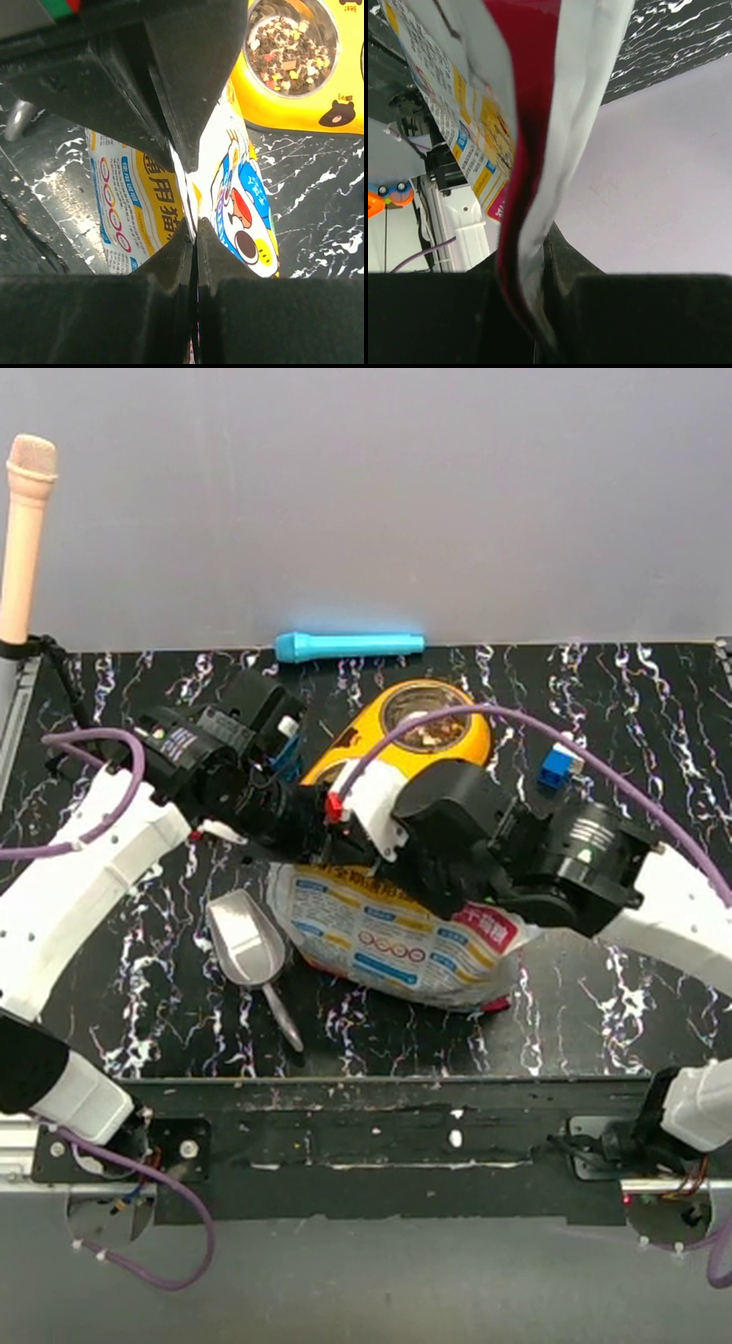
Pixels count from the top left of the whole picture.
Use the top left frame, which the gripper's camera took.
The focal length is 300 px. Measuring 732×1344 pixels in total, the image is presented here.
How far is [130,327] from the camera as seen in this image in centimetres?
3.0

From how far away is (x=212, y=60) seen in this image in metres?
0.07

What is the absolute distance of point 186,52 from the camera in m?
0.07

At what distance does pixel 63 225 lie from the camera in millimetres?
381

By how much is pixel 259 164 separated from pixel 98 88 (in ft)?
1.23

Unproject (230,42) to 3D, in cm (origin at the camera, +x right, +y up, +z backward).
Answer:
(1.1, 3.1, -6.5)

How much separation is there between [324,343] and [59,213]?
0.39 metres

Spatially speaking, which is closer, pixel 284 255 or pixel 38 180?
pixel 38 180

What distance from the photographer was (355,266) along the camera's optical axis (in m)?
0.47

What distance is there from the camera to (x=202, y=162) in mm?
168

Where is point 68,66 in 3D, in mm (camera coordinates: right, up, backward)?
(-24, 25, -64)

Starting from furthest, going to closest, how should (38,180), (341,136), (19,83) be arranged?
(341,136)
(38,180)
(19,83)

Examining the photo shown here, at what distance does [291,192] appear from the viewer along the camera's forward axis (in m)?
0.44

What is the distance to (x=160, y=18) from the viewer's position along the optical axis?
0.186 feet

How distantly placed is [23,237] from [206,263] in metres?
0.36

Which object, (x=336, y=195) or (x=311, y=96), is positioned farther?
(x=336, y=195)

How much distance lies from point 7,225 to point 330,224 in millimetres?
459
